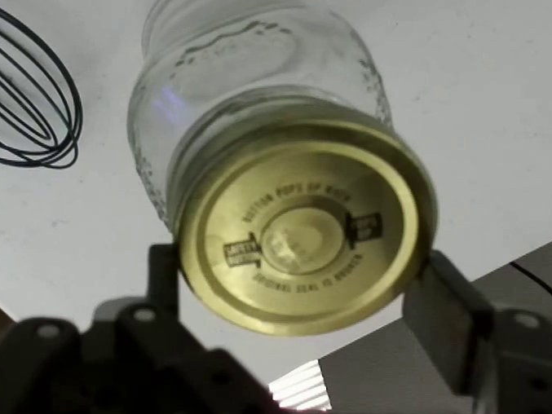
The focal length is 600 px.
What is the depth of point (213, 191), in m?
0.15
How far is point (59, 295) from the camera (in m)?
0.39
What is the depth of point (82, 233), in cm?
36.3
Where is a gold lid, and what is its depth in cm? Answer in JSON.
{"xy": [307, 215], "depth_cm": 15.0}
